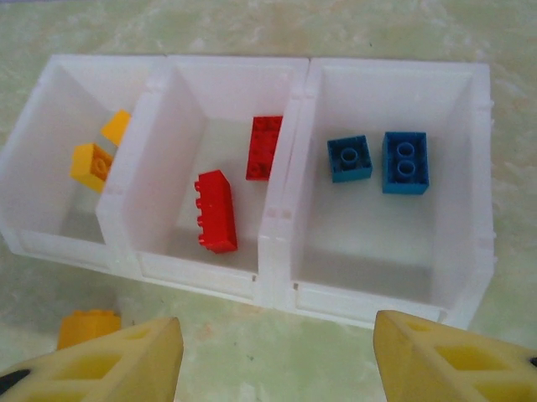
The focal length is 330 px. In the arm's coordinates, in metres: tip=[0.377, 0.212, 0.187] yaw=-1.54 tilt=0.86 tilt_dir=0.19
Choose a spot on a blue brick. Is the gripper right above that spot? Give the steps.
Blue brick: pixel (349, 157)
Spot straight below the gripper: (319, 337)
Offset right in the image ≈ 0.037 m
Offset up in the image ≈ 0.140 m
Image right, in the arm's axes = (cos(yaw), sin(yaw)) = (cos(-1.54), sin(-1.54)) = (0.031, -1.000)
Image up, in the arm's axes = (-sin(yaw), cos(yaw)) = (1.000, 0.031)
Move = offset right * image right + offset up * image up = 0.037 * (0.031, -1.000) + 0.140 * (1.000, 0.031) = (0.141, -0.033) m
Goal = tip + move = (0.377, 0.212) + (0.141, -0.033) = (0.518, 0.179) m
Distance to move = sqrt(0.141^2 + (-0.033)^2) = 0.145 m
Lined up (within 0.02 m)? 0.145 >= 0.02, so no
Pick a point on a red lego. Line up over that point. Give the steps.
Red lego: pixel (216, 219)
Spot straight below the gripper: (319, 337)
Offset right in the image ≈ -0.071 m
Offset up in the image ≈ 0.088 m
Image right, in the arm's axes = (cos(yaw), sin(yaw)) = (cos(-1.54), sin(-1.54)) = (0.031, -1.000)
Image up, in the arm's axes = (-sin(yaw), cos(yaw)) = (1.000, 0.031)
Move = offset right * image right + offset up * image up = -0.071 * (0.031, -1.000) + 0.088 * (1.000, 0.031) = (0.086, 0.074) m
Goal = tip + move = (0.377, 0.212) + (0.086, 0.074) = (0.463, 0.286) m
Distance to move = sqrt(0.086^2 + 0.074^2) = 0.113 m
Lined up already (within 0.02 m)? 0.113 >= 0.02, so no
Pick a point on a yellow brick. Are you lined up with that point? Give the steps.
Yellow brick: pixel (114, 129)
Spot straight below the gripper: (319, 337)
Offset right in the image ≈ -0.178 m
Offset up in the image ≈ 0.189 m
Image right, in the arm's axes = (cos(yaw), sin(yaw)) = (cos(-1.54), sin(-1.54)) = (0.031, -1.000)
Image up, in the arm's axes = (-sin(yaw), cos(yaw)) = (1.000, 0.031)
Move = offset right * image right + offset up * image up = -0.178 * (0.031, -1.000) + 0.189 * (1.000, 0.031) = (0.183, 0.184) m
Goal = tip + move = (0.377, 0.212) + (0.183, 0.184) = (0.560, 0.396) m
Distance to move = sqrt(0.183^2 + 0.184^2) = 0.260 m
Lined up (within 0.02 m)? 0.260 >= 0.02, so no
